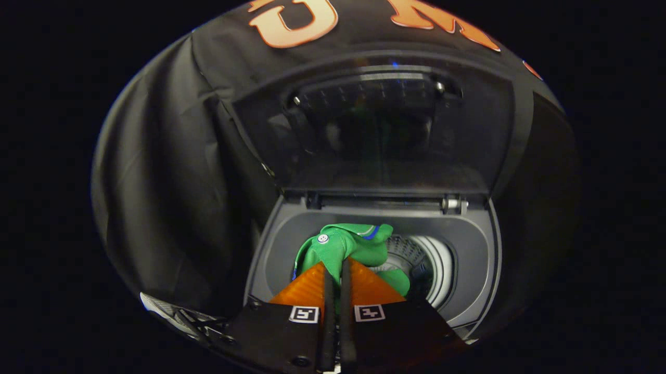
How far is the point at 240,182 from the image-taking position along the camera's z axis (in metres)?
0.677

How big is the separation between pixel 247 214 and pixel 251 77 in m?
0.709

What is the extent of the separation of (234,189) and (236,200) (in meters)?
0.056

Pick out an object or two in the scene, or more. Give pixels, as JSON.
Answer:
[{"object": "green garment", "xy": [345, 244]}, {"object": "round drum", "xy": [434, 270]}, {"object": "top-loading washing machine", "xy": [471, 260]}]

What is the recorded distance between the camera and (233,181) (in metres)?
0.621

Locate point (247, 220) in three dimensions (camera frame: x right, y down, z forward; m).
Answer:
(-0.433, 0.171, 0.714)

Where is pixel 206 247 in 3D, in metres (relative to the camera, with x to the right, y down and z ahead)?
(-0.487, 0.247, 0.439)

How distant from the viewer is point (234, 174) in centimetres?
63.2

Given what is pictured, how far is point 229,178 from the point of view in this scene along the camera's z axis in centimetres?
59.1

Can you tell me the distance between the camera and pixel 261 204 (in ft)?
2.631

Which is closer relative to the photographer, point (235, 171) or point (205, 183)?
point (205, 183)

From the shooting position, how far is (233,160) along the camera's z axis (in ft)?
2.011

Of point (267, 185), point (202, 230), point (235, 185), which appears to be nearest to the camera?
point (202, 230)

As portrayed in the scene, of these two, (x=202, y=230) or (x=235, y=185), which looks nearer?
(x=202, y=230)

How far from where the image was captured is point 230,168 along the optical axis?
60.2 centimetres

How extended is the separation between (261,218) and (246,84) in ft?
2.487

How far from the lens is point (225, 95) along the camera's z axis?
436 millimetres
